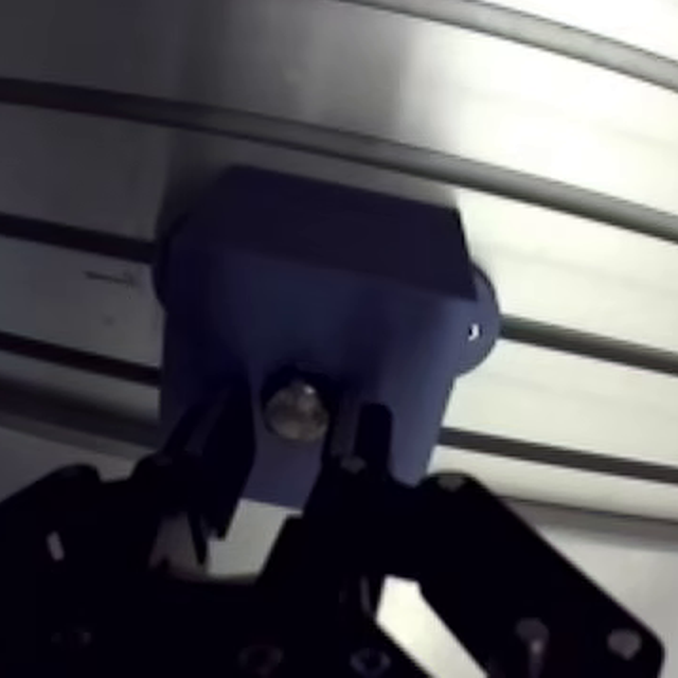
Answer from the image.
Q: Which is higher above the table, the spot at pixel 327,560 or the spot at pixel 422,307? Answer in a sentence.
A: Of the spot at pixel 327,560 and the spot at pixel 422,307, the spot at pixel 327,560 is higher.
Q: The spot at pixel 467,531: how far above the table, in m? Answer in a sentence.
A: Relative to the table, the height of the spot at pixel 467,531 is 0.136 m.
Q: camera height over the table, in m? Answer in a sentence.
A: The lens's height over the table is 0.225 m.
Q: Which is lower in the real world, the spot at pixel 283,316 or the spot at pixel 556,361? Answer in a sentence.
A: The one that's lower is the spot at pixel 556,361.
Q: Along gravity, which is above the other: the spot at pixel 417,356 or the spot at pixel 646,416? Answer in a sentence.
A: Of the spot at pixel 417,356 and the spot at pixel 646,416, the spot at pixel 417,356 is higher.
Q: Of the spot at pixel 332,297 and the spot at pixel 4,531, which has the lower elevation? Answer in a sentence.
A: The one that's lower is the spot at pixel 332,297.
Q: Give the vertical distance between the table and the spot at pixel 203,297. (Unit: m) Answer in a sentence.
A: The spot at pixel 203,297 is 0.071 m above the table.
